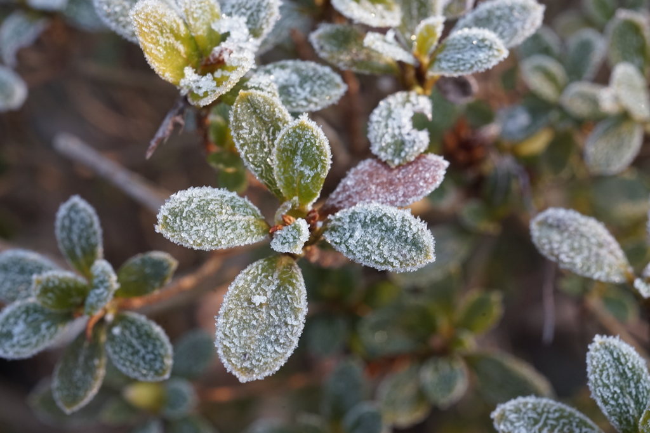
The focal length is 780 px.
Q1. Taking depth into account, what's the distance between the rosette of leaves near x=296, y=226 and the twig near x=111, y=171, in inches?
A1. 3.5

Q2. Please identify which of the twig near x=111, y=171 and the surface at x=576, y=255 is nearest the camera.
A2. surface at x=576, y=255

Q3. Let me know the depth of the surface at x=291, y=208. (in inches)
A3. 5.1

Q4. Please tell me the depth of the rosette of leaves near x=296, y=226 as seen from the camera. (in inches)
A4. 4.9

Q5. Find the distance between the surface at x=183, y=53 and the camera. (in inches)
A5. 5.2

Q6. Estimate the distance that separates the surface at x=291, y=208 and the surface at x=576, y=255. (in inches)
A6. 2.2

Q7. From the camera, how far is the surface at x=478, y=157, in inches?
A7. 7.7

